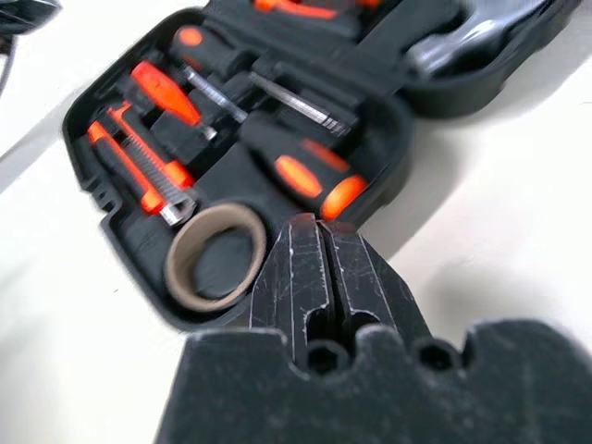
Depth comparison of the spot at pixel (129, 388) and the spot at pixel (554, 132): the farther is the spot at pixel (129, 388).
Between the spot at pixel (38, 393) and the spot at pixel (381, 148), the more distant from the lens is the spot at pixel (38, 393).
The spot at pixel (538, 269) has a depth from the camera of 151 mm.
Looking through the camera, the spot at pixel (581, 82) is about 178 mm away.
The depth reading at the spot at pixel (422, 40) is 190 mm.
